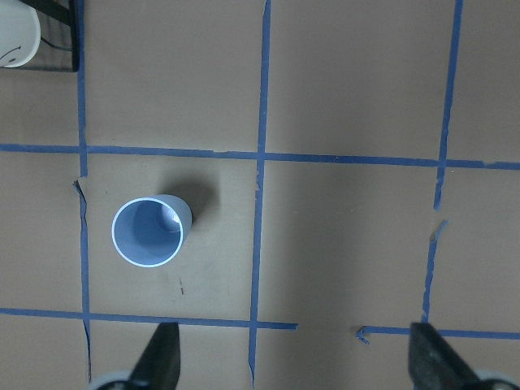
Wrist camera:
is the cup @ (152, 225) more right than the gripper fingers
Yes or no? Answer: no
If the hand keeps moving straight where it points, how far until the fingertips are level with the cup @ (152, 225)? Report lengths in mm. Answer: 357 mm
